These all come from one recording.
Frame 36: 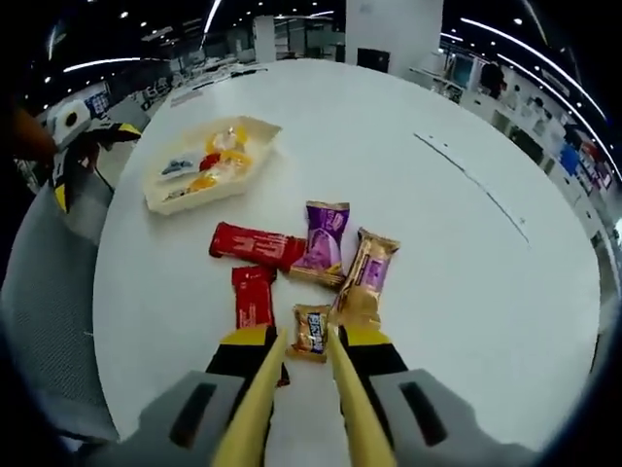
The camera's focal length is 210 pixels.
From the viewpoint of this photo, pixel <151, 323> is 13.6cm away.
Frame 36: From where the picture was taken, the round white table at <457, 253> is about 16.9cm away.
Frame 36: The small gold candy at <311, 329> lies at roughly 12.9cm from the camera.
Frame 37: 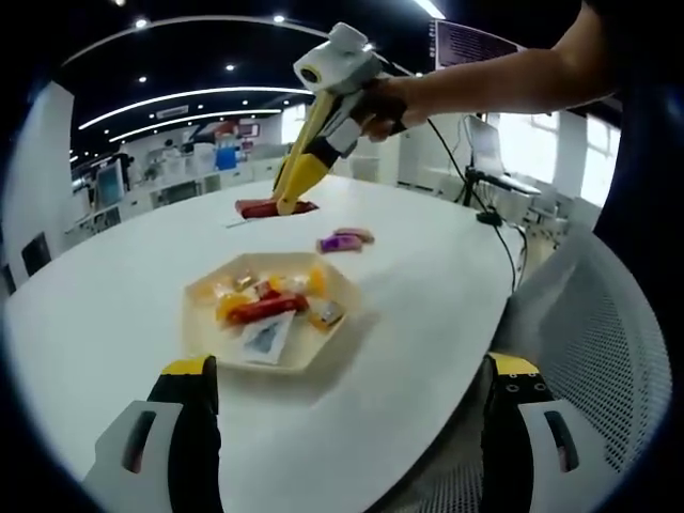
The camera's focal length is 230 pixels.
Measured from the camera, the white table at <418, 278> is 34.4cm away.
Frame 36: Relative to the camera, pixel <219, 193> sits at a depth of 19.9cm.
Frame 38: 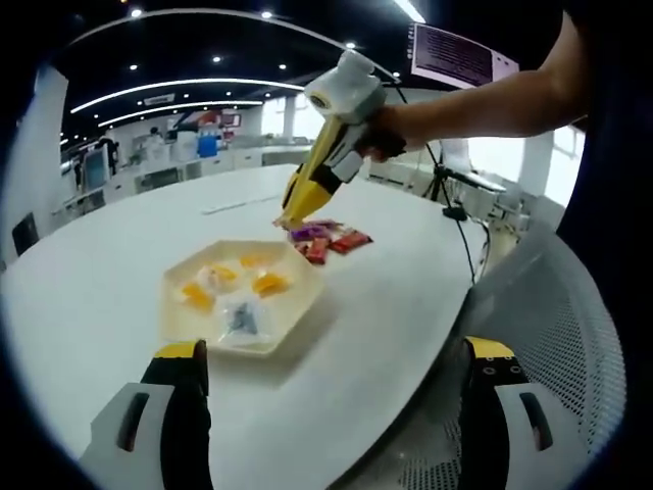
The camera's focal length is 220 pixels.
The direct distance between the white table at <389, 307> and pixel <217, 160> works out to 247.9cm.
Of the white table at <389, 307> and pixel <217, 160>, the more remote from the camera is pixel <217, 160>.
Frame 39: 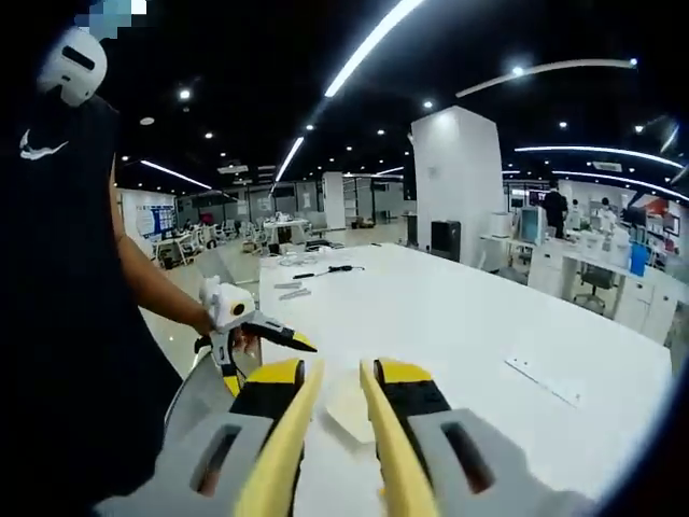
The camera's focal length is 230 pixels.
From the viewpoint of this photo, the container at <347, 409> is 38.6cm away.
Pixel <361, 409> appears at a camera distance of 38.4cm.
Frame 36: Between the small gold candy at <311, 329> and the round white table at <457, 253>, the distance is 16.3cm.
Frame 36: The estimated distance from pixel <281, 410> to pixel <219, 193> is 20.6cm.
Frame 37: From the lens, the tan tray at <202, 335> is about 20.5cm away.
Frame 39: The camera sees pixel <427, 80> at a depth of 202.9cm.
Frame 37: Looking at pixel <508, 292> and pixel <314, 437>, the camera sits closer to pixel <314, 437>.
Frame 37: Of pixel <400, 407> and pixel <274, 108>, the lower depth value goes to pixel <400, 407>.
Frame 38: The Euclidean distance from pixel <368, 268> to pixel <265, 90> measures 629.5cm.
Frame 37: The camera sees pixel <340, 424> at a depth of 14.7cm.
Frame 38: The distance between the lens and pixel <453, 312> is 26.0cm.
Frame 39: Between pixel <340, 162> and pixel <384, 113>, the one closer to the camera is pixel <384, 113>.
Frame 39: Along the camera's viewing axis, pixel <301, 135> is 394.0cm out.
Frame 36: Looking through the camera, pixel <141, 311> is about 14.1cm away.
